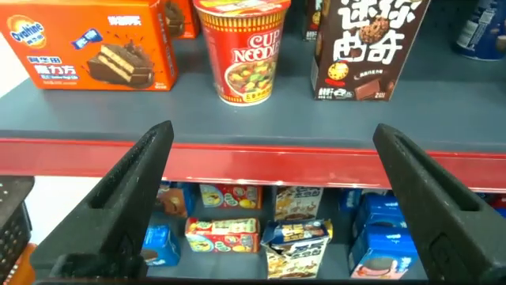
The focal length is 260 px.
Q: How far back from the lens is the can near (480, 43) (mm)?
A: 381 millimetres
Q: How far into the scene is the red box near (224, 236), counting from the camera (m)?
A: 0.548 metres
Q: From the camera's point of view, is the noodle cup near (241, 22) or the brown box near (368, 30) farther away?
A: The brown box
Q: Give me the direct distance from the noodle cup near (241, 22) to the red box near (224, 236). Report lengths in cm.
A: 44.7 centimetres
